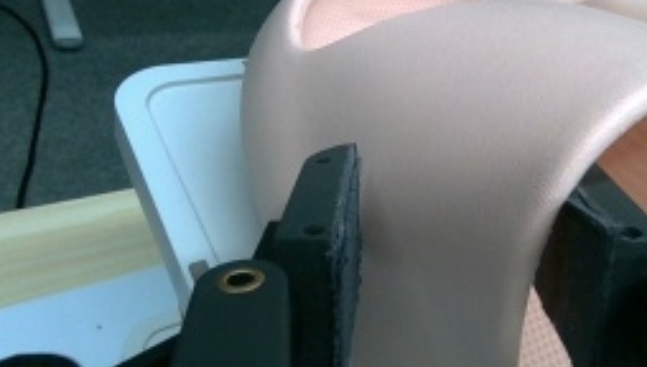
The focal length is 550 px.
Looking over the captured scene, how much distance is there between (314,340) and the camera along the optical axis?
79mm

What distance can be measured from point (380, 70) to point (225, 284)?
6.5 cm

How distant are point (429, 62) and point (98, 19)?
1759 mm

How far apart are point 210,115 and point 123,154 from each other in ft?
0.096

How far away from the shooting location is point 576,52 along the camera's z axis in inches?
3.54

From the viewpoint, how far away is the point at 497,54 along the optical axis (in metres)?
0.098

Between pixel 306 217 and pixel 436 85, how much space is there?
0.129 feet

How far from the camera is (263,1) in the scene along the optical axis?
1966 mm

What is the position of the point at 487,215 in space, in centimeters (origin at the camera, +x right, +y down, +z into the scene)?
(2.5, 0.5, 8.3)

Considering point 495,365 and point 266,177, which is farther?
point 266,177

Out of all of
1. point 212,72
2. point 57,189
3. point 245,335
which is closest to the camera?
point 245,335

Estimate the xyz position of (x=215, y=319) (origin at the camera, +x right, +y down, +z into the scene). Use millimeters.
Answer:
(-12, 15, 64)

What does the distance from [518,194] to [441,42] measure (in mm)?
47

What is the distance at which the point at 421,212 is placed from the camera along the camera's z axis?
92 millimetres

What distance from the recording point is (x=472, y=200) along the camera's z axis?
0.278ft

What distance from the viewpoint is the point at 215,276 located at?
0.072 m

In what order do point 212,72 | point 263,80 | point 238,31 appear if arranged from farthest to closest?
point 238,31 > point 212,72 > point 263,80

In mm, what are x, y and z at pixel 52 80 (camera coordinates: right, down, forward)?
(-668, -260, 1460)

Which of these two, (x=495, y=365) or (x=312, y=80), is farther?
(x=312, y=80)

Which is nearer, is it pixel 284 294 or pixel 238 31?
pixel 284 294

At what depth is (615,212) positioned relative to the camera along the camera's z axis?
0.242 ft

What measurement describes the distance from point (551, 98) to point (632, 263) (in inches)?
1.16

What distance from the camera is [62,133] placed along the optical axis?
1.348 metres
